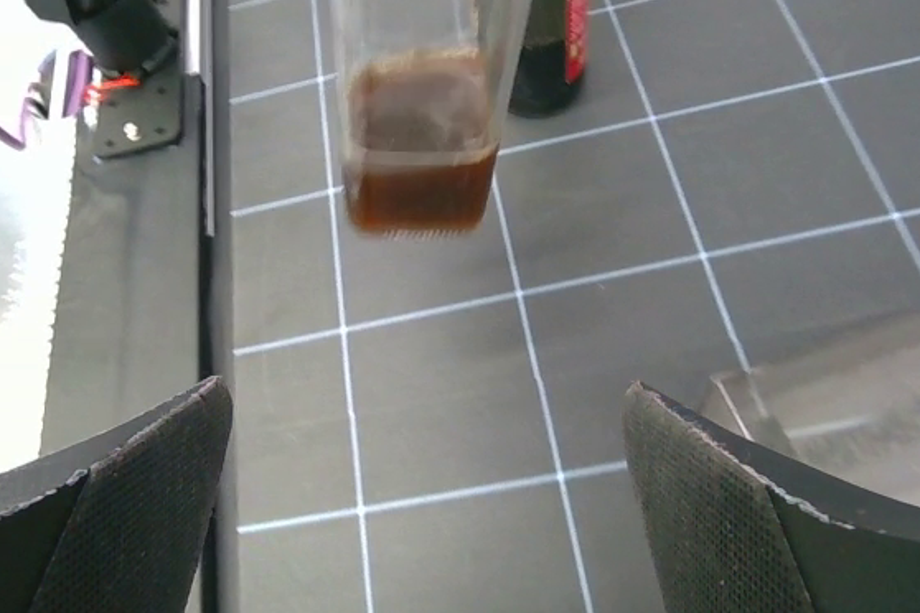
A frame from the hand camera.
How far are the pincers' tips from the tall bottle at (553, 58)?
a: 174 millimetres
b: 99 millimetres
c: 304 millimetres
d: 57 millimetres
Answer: c
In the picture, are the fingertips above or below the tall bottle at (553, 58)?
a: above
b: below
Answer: b
